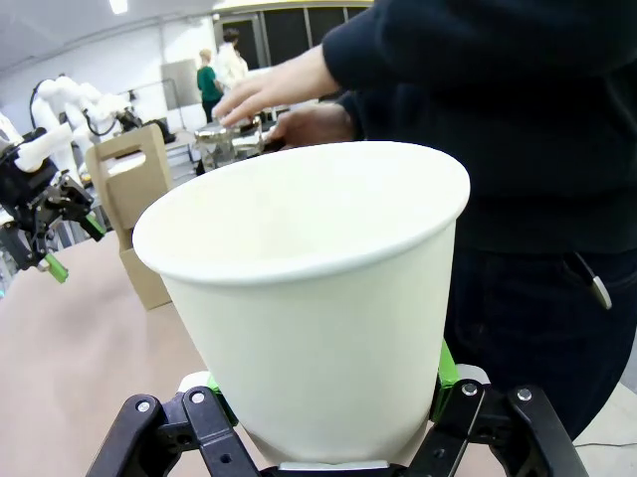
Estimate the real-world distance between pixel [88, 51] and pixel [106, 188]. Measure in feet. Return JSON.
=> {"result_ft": 20.2}
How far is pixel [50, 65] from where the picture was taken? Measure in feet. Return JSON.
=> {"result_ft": 13.8}
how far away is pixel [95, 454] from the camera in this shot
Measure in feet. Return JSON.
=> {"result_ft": 0.8}
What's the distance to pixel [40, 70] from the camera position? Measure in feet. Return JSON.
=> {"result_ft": 13.6}
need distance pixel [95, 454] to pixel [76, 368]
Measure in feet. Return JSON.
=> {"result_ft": 0.5}
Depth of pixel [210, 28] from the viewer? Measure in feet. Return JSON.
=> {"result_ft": 17.0}
